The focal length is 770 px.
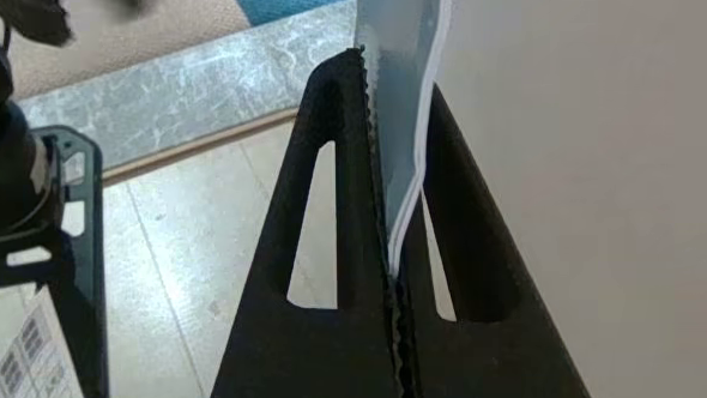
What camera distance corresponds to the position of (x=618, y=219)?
2.013ft

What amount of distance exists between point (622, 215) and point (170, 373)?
0.699m

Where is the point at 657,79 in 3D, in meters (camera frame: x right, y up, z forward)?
(0.198, 0.079, 0.517)

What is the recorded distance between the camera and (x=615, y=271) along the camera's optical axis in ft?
2.080

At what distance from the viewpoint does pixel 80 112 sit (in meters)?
1.361

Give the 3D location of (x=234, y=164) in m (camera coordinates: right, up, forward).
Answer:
(-0.199, 0.058, 1.277)

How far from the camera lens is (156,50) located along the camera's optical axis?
1.460m

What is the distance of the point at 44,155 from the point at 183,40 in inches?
37.93

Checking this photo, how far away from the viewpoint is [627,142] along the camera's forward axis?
57.1cm

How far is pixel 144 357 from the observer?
1099 millimetres

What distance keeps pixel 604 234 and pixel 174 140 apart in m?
0.846

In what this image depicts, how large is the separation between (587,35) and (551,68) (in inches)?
3.02

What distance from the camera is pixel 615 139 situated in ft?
1.941

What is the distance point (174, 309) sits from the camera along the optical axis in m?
1.137

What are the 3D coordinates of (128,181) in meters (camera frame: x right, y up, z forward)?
(-0.378, 0.030, 1.279)

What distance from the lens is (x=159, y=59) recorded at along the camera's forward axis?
1426mm
